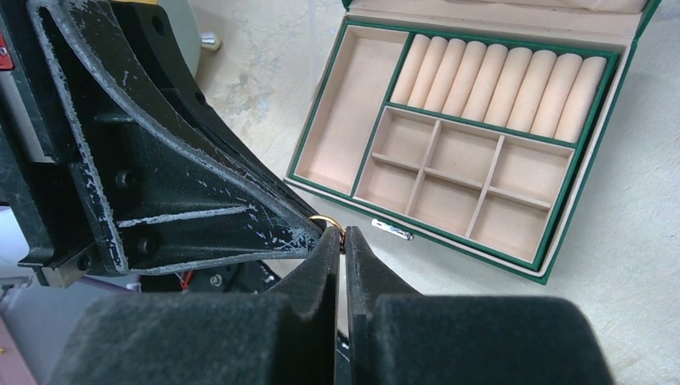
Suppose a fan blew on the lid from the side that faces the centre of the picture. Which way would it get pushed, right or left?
right
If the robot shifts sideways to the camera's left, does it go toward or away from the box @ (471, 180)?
away from
